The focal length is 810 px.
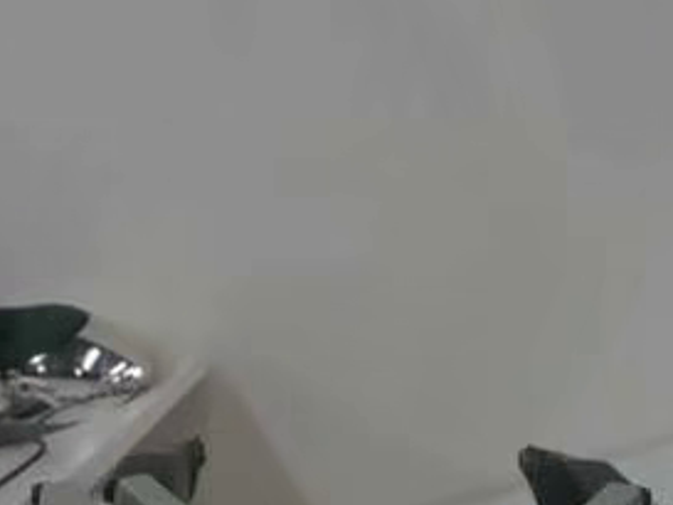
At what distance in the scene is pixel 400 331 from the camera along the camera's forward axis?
0.713 metres

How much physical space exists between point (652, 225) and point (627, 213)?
22 mm

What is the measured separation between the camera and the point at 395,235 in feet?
2.294

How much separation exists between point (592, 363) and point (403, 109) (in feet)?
0.873

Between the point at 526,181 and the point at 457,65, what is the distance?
0.362 feet

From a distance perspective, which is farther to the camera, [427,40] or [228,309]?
[228,309]

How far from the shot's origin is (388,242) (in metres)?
0.702

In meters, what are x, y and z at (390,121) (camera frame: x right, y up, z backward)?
(0.045, 0.109, -0.683)

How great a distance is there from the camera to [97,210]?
0.756 m

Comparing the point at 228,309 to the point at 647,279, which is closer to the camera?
the point at 647,279

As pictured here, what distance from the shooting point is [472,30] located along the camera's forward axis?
65.6cm

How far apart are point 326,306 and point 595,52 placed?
30.8 centimetres

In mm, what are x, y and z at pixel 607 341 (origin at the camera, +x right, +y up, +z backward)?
(226, -74, -676)

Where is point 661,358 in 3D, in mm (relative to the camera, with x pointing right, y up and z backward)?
(269, -88, -668)

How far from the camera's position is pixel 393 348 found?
2.353 feet

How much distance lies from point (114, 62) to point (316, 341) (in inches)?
12.14

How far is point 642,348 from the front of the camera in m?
0.671

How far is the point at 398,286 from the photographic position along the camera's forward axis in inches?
27.82

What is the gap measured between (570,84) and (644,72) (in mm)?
57

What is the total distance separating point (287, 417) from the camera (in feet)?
2.466
